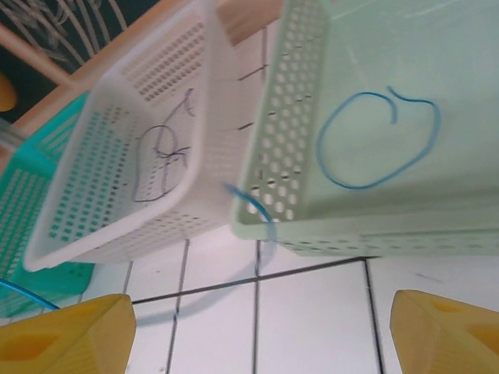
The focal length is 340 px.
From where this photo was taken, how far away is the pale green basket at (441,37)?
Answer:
About 311 mm.
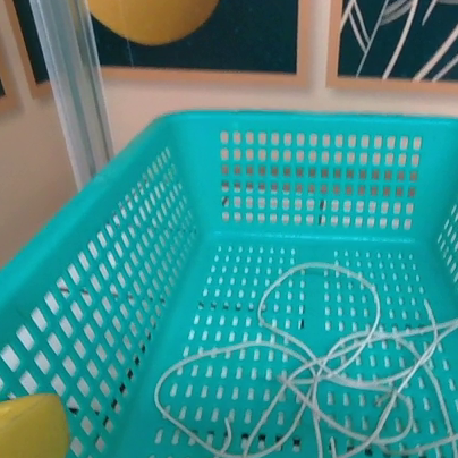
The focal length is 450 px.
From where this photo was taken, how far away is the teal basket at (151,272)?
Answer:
About 287 mm.
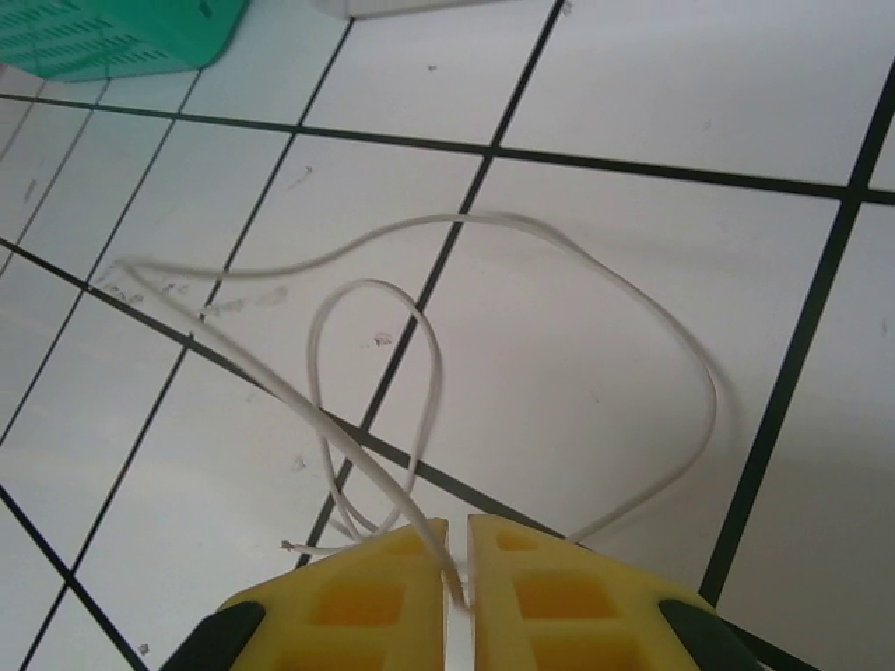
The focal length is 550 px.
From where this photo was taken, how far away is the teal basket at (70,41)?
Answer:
About 285 mm.
